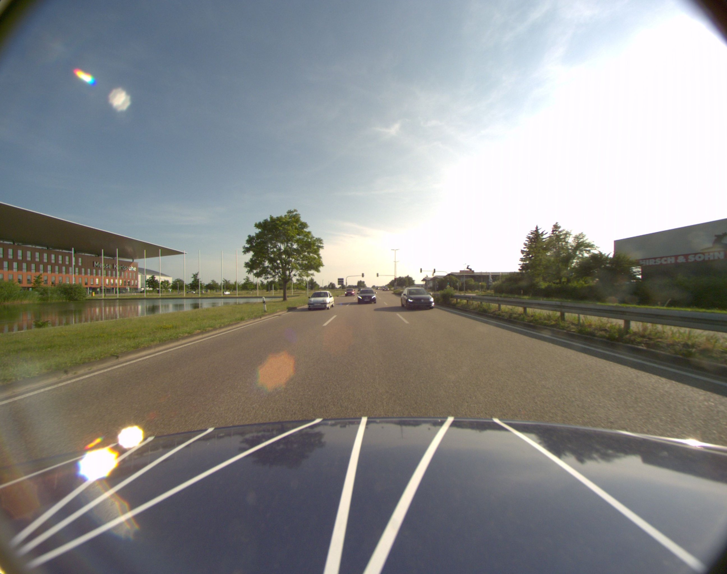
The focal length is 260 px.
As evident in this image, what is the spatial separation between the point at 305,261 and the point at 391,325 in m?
26.6

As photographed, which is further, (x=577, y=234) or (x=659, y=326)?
(x=577, y=234)

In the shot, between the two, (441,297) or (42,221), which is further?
(42,221)

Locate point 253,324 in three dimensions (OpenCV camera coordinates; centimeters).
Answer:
(-544, 171, 1248)

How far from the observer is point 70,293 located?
55.7 meters

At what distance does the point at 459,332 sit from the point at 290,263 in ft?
91.9

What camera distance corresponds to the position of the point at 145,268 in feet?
210

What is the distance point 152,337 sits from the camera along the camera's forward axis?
11.3 m

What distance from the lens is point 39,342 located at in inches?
384

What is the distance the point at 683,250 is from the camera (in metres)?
31.3

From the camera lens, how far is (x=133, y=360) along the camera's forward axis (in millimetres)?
6329

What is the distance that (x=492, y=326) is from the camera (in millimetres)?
10036

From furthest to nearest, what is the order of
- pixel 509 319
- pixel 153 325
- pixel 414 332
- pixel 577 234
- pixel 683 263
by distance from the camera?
pixel 577 234, pixel 683 263, pixel 153 325, pixel 509 319, pixel 414 332

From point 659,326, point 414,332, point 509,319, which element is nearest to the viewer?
point 659,326

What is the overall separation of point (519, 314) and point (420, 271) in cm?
5432

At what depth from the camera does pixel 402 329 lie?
9.91m

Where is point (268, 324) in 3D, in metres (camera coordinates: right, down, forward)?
(-4.73, 1.71, 12.57)

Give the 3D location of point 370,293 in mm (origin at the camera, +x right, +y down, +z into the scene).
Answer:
(542, 435, 26982)

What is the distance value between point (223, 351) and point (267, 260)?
1054 inches

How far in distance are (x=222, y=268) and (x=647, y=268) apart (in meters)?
83.0

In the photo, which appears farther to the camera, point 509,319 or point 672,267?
point 672,267

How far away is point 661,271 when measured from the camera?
3390cm

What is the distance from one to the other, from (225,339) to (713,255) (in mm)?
48547
